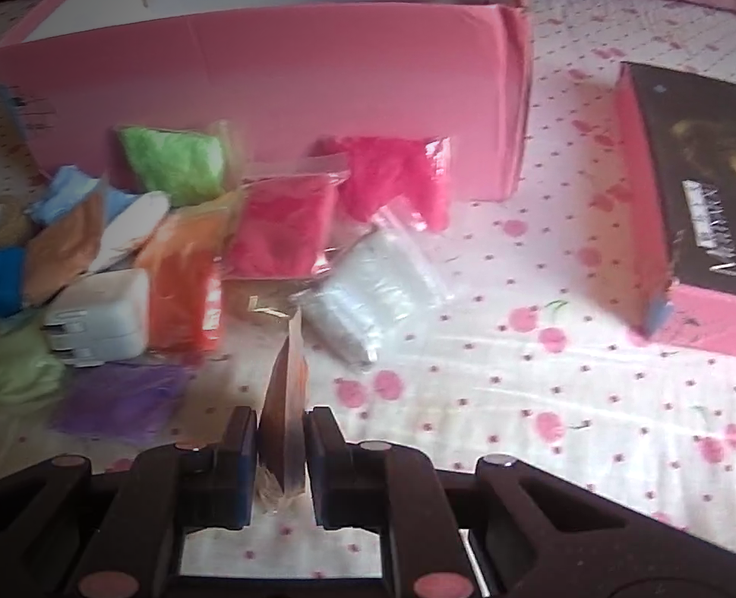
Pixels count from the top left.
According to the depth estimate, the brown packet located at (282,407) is 13 centimetres from the camera.
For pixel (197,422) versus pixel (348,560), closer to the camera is pixel (348,560).
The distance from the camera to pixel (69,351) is 22 centimetres.
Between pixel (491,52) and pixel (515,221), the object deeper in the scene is pixel (515,221).
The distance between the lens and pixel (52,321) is 21 centimetres.
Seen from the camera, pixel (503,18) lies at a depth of 21 centimetres.
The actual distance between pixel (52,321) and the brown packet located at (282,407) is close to 14 centimetres.
